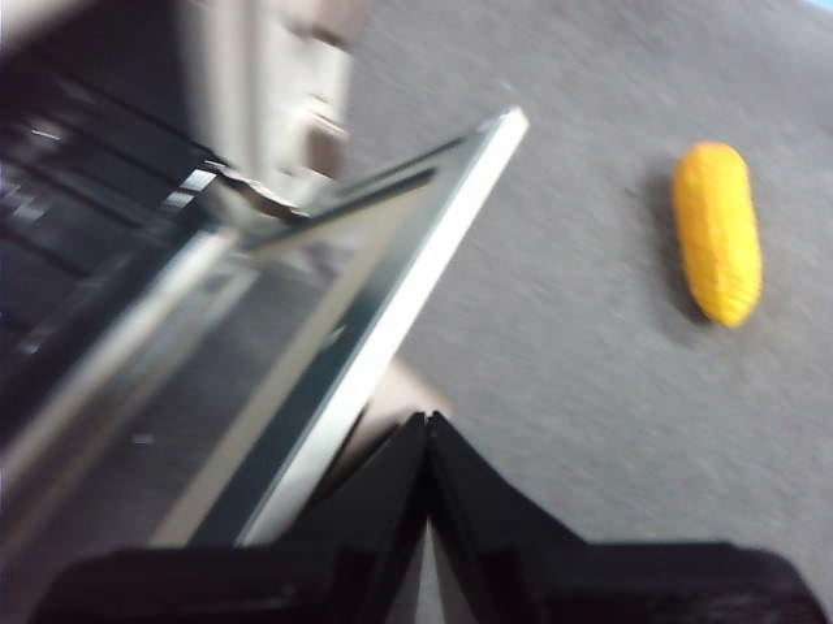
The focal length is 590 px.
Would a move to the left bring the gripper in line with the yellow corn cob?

No.

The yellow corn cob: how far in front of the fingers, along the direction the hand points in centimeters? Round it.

25

